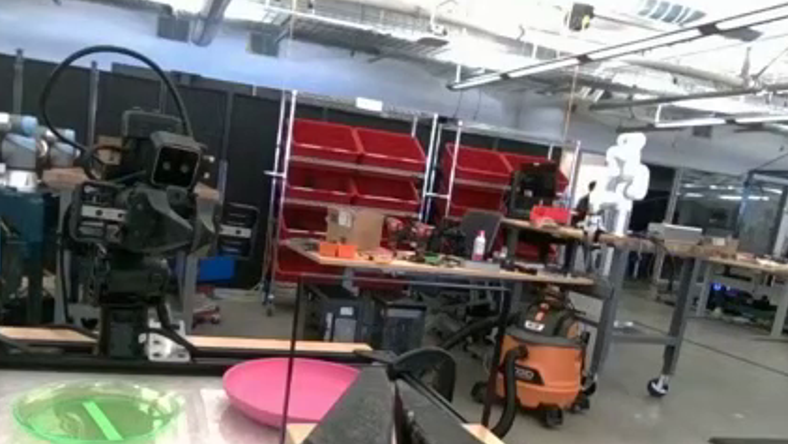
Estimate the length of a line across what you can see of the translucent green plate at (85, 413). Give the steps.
Actual size ≈ 14.7 cm
Edge pixels: (14, 414), (176, 414)
Apparent size = 176 - 14 = 162 px
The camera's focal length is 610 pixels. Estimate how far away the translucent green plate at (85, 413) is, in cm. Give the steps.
Depth = focal length * actual size / apparent size = 610 * 14.7 / 162 = 55.4 cm
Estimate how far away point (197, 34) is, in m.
4.730
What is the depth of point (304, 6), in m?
4.630
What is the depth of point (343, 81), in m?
5.014
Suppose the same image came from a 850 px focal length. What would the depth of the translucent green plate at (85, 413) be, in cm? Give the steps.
Depth = focal length * actual size / apparent size = 850 * 14.7 / 162 = 77.1 cm
